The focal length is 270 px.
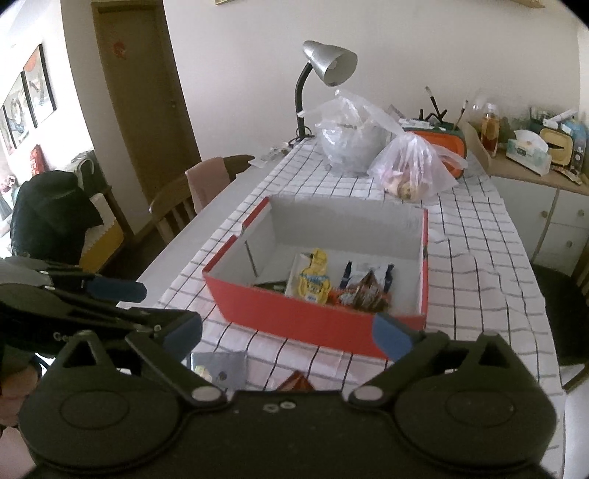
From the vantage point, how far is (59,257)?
1.222m

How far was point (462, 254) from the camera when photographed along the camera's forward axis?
0.423 meters

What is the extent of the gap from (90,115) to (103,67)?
0.445m

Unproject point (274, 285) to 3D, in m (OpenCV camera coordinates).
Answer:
(-0.024, 0.053, 0.427)

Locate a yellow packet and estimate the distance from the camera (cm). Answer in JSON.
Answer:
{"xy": [313, 276], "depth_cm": 41.8}

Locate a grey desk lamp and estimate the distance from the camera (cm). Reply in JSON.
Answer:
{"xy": [324, 74], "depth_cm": 66.5}

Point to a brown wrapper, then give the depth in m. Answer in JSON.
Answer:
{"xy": [368, 293], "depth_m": 0.338}

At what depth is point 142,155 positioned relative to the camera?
2033 millimetres

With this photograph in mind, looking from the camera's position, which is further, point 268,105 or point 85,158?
point 85,158

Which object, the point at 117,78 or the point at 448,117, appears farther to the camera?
the point at 117,78

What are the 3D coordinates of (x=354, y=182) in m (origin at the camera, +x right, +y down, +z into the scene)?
(0.175, -0.186, 0.712)

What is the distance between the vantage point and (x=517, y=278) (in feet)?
1.191

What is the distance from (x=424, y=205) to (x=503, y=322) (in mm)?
346

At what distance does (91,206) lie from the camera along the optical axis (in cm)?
149.6

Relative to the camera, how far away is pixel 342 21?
0.743 meters

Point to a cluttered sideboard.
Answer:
(530,177)

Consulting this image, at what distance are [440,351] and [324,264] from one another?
1.224 feet

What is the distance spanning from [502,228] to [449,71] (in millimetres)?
677

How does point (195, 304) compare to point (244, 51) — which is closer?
point (195, 304)

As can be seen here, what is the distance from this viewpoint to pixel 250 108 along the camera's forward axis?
1.096 metres

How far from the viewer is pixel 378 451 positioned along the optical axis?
0.039 metres
